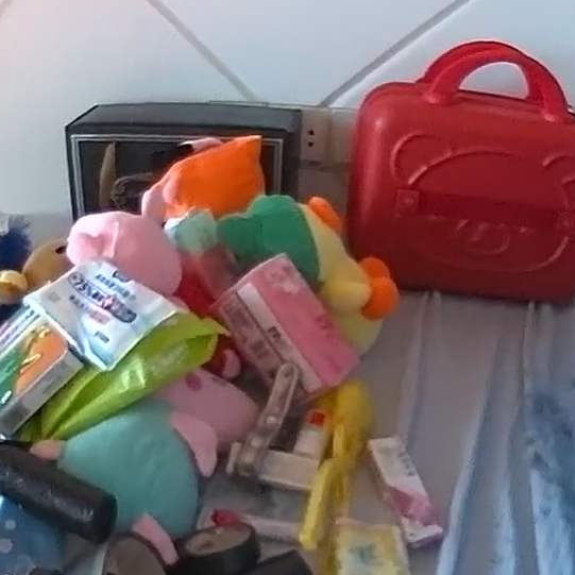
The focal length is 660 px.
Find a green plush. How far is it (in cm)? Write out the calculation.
Pixel: (273, 225)
Opposite edges: (219, 220), (315, 244)
Span in pixels = sqrt((315 - 219)^2 + (244 - 220)^2) = 99 px
True span ≈ 8.9 cm
Distance = focal length * true span / span in pixels = 660 * 8.9 / 99 = 59.3 cm
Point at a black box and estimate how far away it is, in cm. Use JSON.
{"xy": [120, 149], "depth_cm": 68.6}
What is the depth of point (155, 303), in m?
0.45
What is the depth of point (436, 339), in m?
0.71
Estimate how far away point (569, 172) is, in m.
0.68
